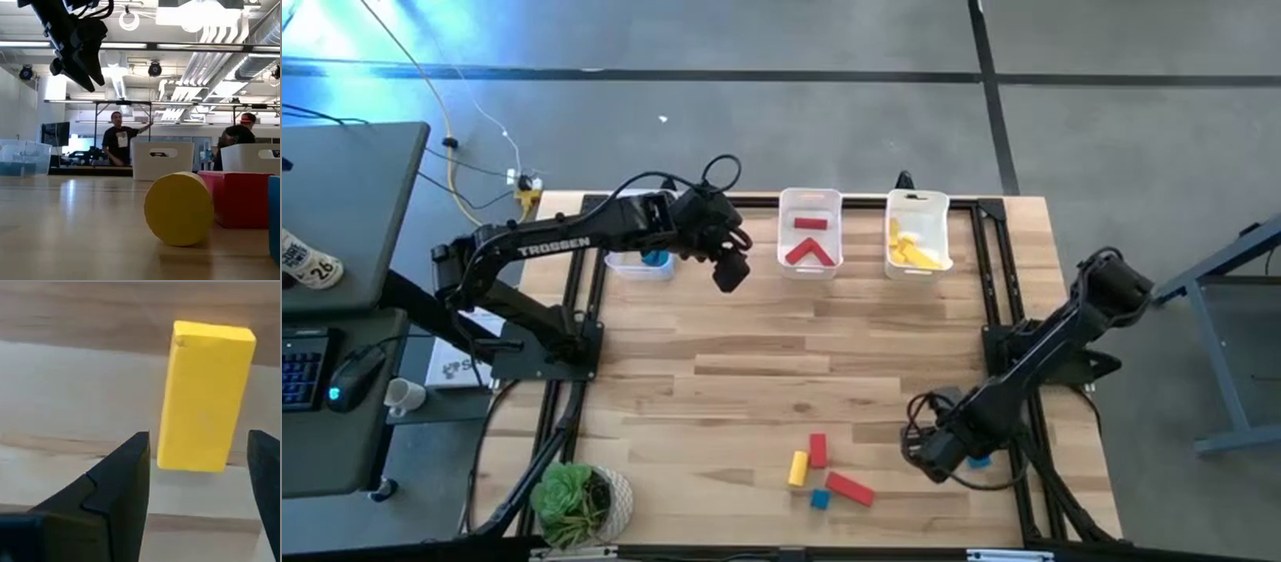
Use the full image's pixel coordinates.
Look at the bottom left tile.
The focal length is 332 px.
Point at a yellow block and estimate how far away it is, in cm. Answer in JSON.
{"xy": [203, 397], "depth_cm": 12.4}
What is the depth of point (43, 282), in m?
0.119
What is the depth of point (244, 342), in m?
0.116
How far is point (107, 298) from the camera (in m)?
0.122
